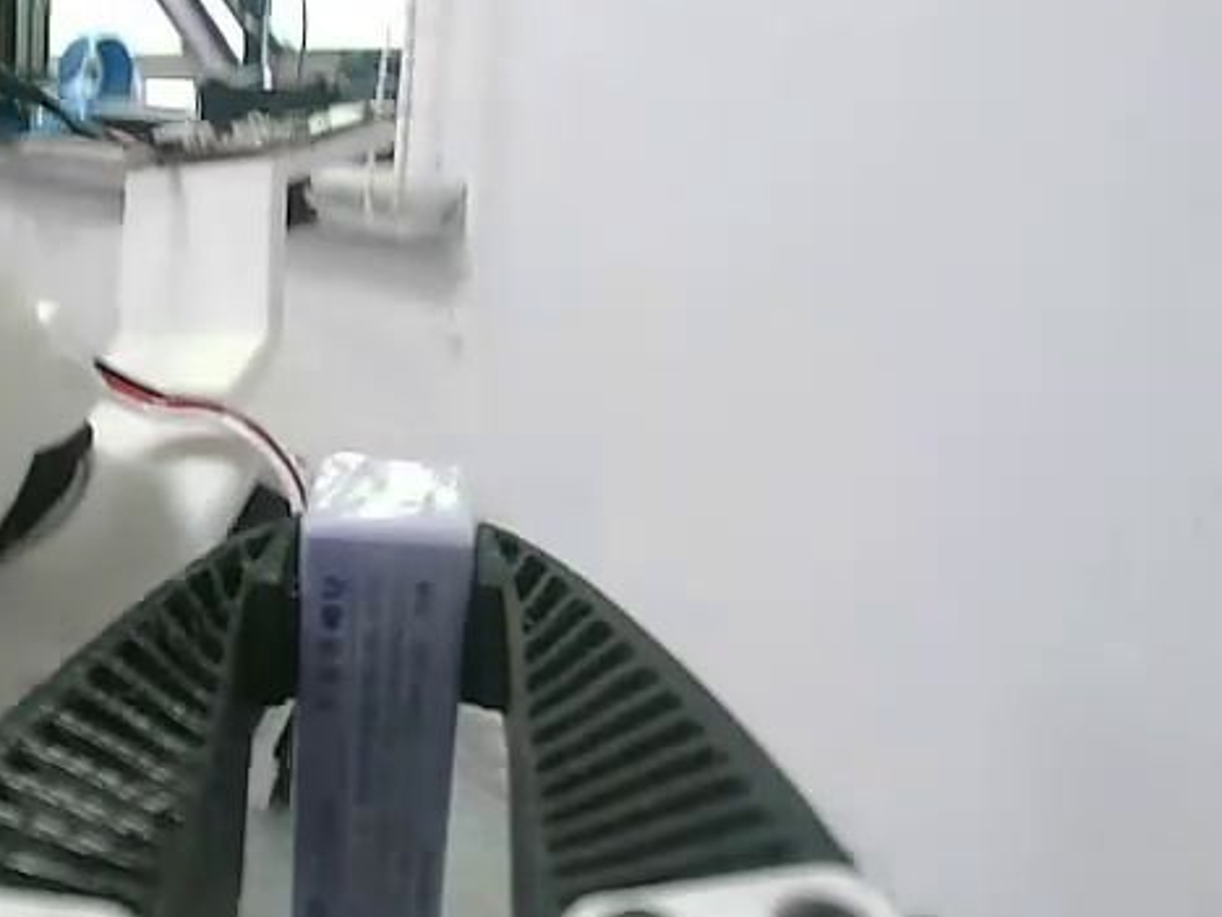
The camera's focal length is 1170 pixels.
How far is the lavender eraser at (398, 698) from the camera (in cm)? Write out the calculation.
Actual size ≈ 1.7 cm
Edge pixels: (298, 693), (457, 702)
Size in pixels = √((457 - 298)² + (702 - 693)²) = 159 px
Distance from the camera = focal length × actual size / size in pixels = 1170 × 1.7 / 159 = 12.5 cm
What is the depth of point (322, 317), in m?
0.792
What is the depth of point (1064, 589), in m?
0.449
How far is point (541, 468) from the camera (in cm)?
65.2
